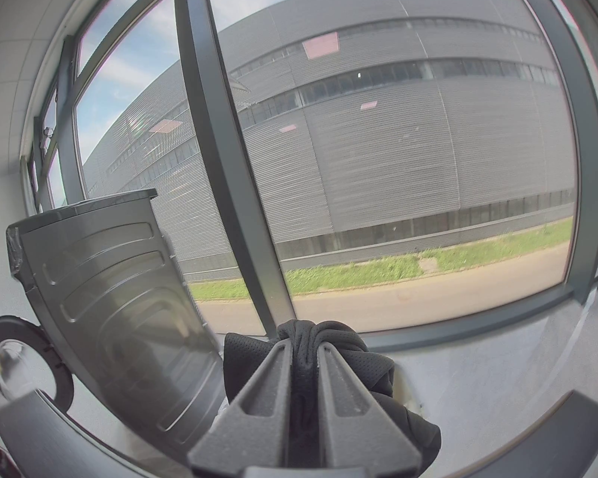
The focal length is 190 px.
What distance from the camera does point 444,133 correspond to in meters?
0.478

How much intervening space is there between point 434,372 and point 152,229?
3.408 ft

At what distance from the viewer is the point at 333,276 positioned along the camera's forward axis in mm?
734

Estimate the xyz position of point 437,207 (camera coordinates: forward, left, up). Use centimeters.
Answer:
(55.9, -46.2, 10.4)

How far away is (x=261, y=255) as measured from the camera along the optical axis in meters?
0.652

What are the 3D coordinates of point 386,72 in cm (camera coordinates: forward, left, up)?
(46.4, -27.6, 52.7)

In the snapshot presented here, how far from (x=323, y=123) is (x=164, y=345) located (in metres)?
0.795

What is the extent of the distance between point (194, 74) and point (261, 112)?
0.868ft

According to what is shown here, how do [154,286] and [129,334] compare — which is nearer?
[129,334]

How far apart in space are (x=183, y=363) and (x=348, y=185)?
74.3 centimetres

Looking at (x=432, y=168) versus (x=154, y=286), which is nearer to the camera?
(x=154, y=286)

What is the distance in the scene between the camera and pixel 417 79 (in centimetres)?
44.1

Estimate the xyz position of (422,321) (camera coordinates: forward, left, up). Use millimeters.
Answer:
(711, -535, -358)

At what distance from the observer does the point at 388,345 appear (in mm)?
688

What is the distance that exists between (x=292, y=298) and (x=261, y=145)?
2.016ft

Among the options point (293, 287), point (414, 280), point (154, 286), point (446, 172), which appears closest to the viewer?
point (154, 286)

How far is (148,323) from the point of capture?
1.268 feet

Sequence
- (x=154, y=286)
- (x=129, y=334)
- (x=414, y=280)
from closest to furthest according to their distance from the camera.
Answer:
(x=129, y=334) < (x=154, y=286) < (x=414, y=280)

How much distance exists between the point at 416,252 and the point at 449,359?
44.9 cm

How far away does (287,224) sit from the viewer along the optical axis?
2.318ft

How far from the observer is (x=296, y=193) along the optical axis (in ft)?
2.167

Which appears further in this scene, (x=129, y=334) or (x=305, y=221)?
(x=305, y=221)

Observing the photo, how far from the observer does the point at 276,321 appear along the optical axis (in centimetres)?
67.1
